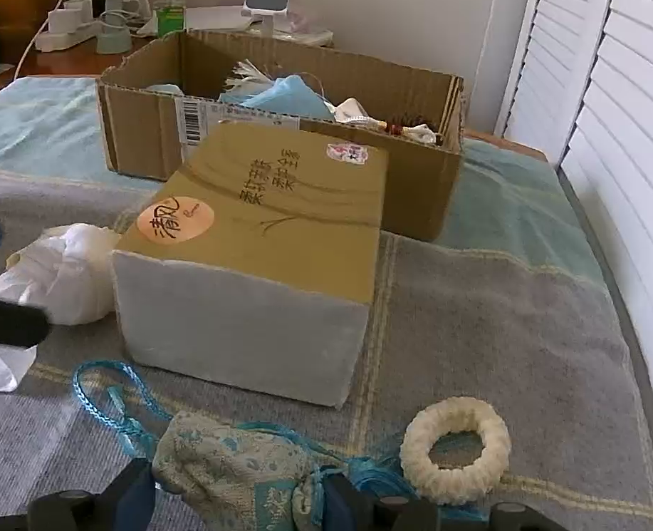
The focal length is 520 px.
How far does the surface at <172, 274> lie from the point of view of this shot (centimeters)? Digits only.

18.0

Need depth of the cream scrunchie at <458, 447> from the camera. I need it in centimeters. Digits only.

19.7

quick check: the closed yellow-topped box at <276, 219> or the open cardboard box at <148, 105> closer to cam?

closed yellow-topped box

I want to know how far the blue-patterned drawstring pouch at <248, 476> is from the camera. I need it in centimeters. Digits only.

13.4

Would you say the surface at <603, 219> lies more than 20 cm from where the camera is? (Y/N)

Y

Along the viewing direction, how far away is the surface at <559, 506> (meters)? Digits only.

0.183

